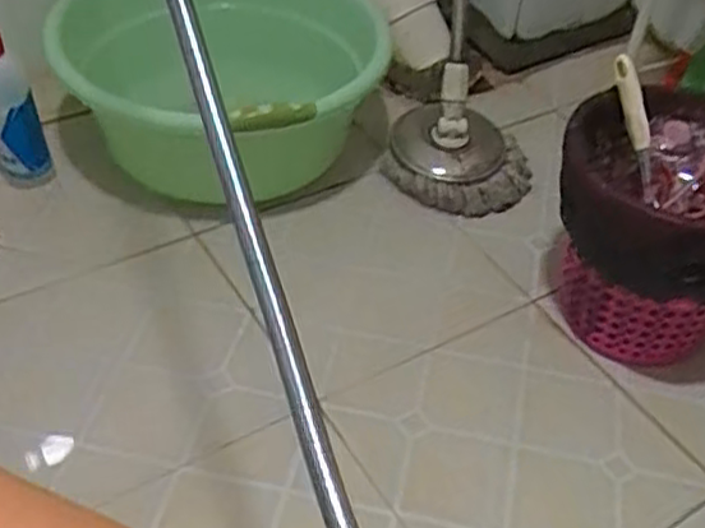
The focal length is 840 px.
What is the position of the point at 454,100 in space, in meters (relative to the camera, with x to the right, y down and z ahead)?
(0.137, -0.221, 1.136)

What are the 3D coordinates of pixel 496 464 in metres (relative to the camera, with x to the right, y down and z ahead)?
(0.140, 0.196, 0.814)

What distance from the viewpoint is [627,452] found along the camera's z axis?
0.830 m

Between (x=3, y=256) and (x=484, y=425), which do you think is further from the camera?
(x=3, y=256)

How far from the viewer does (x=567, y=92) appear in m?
1.353

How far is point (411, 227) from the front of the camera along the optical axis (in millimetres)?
1058

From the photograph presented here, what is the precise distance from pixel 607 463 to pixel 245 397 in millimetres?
372

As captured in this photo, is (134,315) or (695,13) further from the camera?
(695,13)

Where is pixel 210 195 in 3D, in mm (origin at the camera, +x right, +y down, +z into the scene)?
(-167, -80, 1001)

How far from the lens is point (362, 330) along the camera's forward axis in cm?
95.2

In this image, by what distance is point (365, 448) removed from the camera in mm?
819

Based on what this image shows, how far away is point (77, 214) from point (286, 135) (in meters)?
0.303

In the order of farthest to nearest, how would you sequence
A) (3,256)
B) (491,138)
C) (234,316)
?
1. (491,138)
2. (3,256)
3. (234,316)

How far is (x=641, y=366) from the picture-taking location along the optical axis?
0.905 m

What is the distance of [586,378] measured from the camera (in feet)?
2.947

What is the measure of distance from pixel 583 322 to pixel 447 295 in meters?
0.159

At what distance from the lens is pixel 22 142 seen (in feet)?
3.344

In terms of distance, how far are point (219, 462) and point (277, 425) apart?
0.217 feet

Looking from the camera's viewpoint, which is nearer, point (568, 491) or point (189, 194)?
point (568, 491)

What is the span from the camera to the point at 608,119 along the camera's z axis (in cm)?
90.4

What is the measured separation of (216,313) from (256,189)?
0.708 ft

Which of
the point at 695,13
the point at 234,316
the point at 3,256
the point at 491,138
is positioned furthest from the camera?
the point at 695,13

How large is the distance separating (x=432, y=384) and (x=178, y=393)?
10.62 inches
